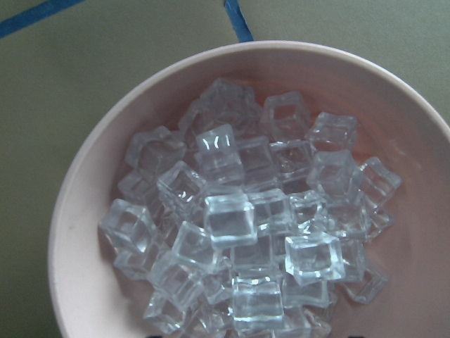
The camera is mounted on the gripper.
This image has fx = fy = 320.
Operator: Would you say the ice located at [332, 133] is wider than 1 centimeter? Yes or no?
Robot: yes
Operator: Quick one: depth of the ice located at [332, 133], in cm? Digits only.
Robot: 19.1
